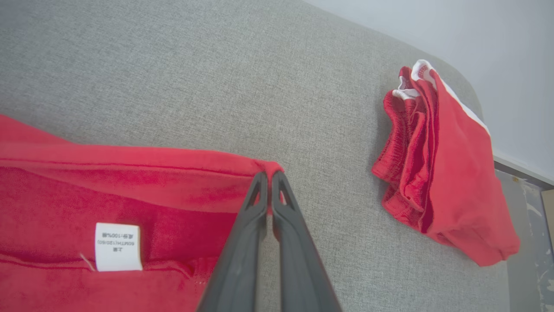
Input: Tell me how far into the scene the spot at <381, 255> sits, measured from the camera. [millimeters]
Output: Approx. 185 mm.
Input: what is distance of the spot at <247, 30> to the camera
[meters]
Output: Approx. 0.230 m.
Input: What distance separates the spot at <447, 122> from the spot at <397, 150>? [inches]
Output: Approx. 1.8 in.
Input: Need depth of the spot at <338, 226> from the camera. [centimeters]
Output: Approx. 18.3 cm.
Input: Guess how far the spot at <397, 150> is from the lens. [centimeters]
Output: Approx. 18.6 cm.
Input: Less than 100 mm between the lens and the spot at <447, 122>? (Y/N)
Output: N.
